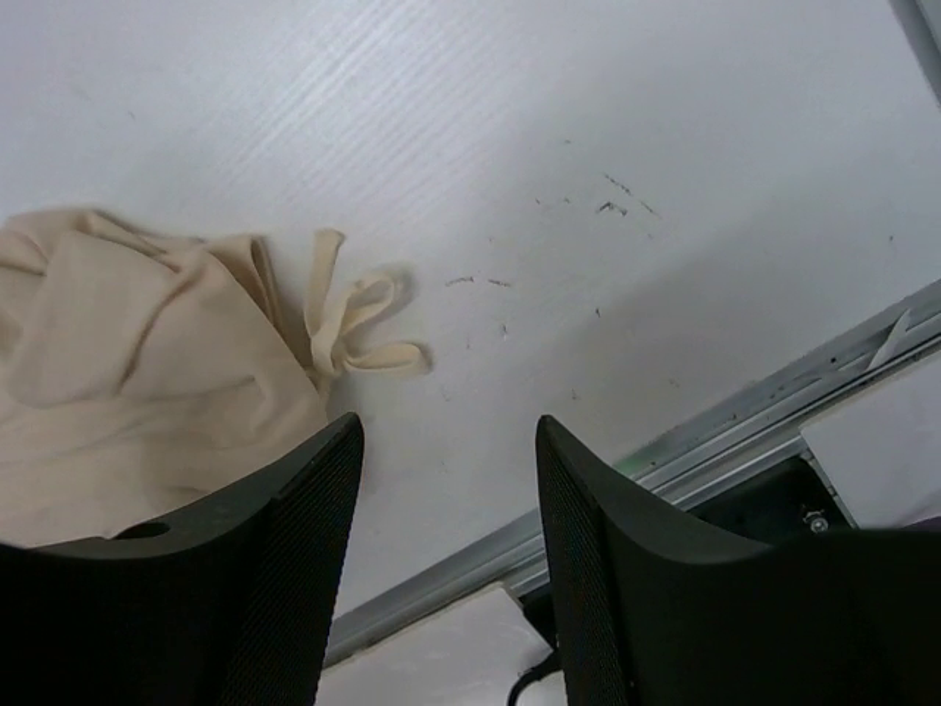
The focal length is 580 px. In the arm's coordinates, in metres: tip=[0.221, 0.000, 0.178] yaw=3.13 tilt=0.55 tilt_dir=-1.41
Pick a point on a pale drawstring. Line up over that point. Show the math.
Pale drawstring: at (331, 322)
Where the gripper would land: (493, 283)
Offset right in the picture: about -0.088 m
Offset up in the picture: about -0.022 m
Picture right, in the arm's axes = (cos(yaw), sin(yaw)) = (cos(3.13), sin(3.13)) = (-1.000, 0.012)
Picture up, in the arm's axes = (-sin(yaw), cos(yaw)) = (-0.012, -1.000)
Move = offset right * picture right + offset up * picture up = -0.088 * (-1.000, 0.012) + (-0.022) * (-0.012, -1.000) = (0.088, 0.021) m
Goal = tip + move = (0.221, 0.000) + (0.088, 0.021) = (0.309, 0.021) m
Distance to move = sqrt(0.088^2 + 0.021^2) = 0.090 m
Already lined up (within 0.02 m)? 0.090 >= 0.02, so no
